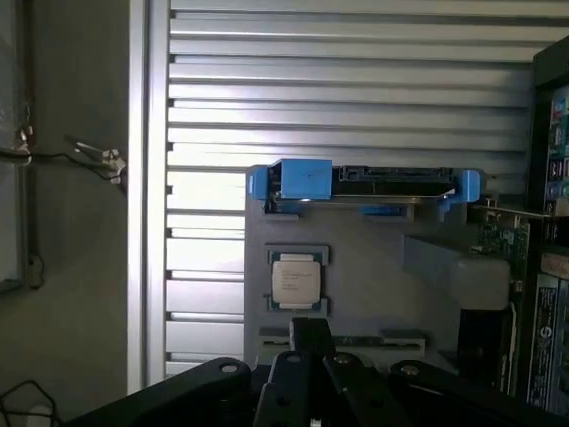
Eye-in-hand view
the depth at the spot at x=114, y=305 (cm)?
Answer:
120.5
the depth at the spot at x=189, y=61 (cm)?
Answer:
36.3
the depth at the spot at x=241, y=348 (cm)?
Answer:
37.0
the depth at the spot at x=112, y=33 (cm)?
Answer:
114.8
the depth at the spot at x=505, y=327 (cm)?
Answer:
28.8
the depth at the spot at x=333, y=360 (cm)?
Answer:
10.9
